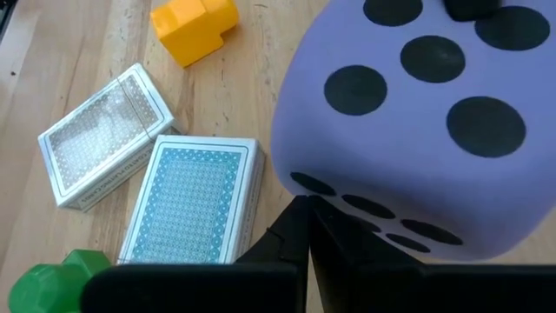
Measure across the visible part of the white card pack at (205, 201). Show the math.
Physical size ≈ 6.7 cm
Endpoints: (138, 198), (255, 204)
Apparent size = √((255 - 138)² + (204 - 198)²) = 117 px
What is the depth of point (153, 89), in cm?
18.8
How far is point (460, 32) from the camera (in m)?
0.08
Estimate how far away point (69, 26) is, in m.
0.28
